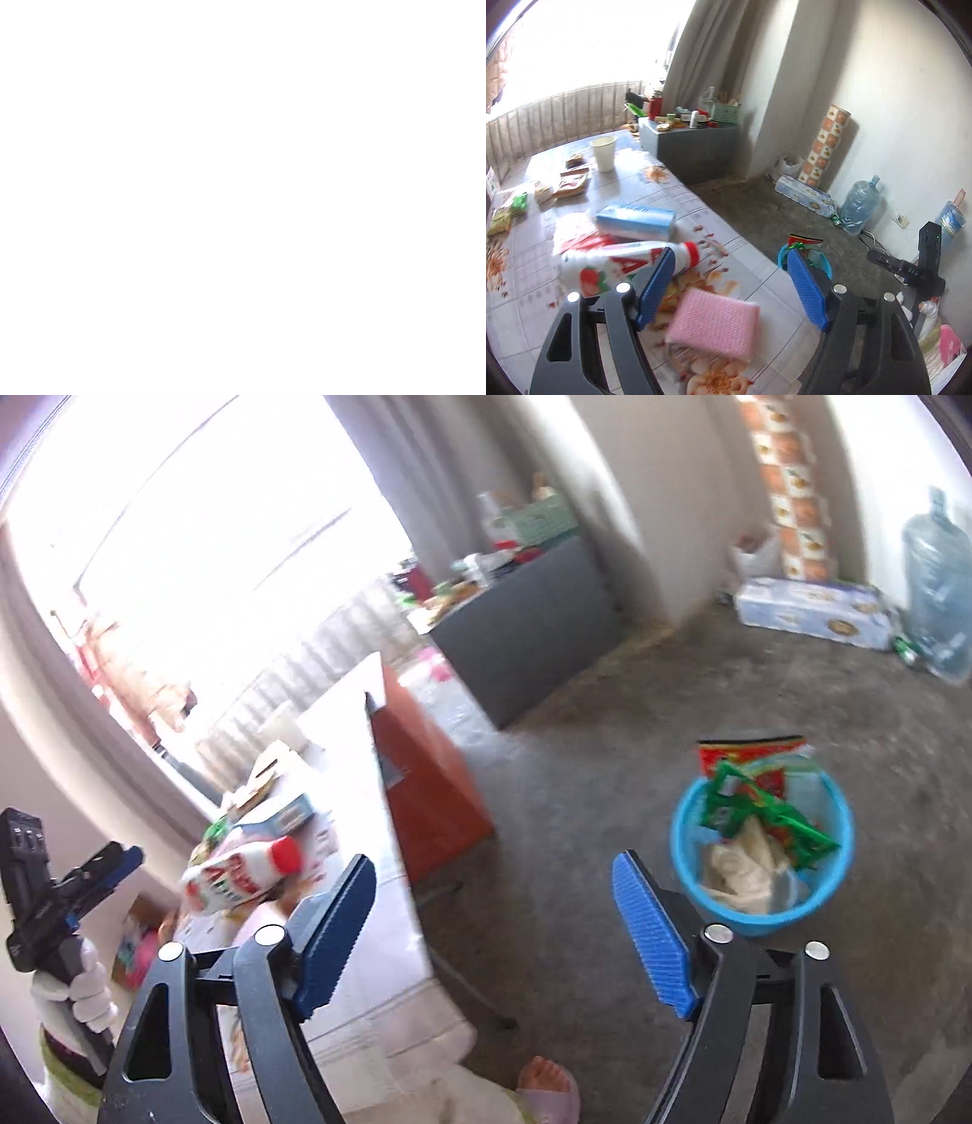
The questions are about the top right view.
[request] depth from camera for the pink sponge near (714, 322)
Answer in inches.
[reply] roughly 7.8 in
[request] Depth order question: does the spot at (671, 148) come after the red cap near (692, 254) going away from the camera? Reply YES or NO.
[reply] YES
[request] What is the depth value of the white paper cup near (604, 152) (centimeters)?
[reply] roughly 38.3 cm
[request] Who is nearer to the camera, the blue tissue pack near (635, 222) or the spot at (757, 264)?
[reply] the blue tissue pack near (635, 222)
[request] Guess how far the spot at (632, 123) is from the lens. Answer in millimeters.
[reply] roughly 1764 mm
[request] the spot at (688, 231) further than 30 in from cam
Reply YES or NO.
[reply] NO
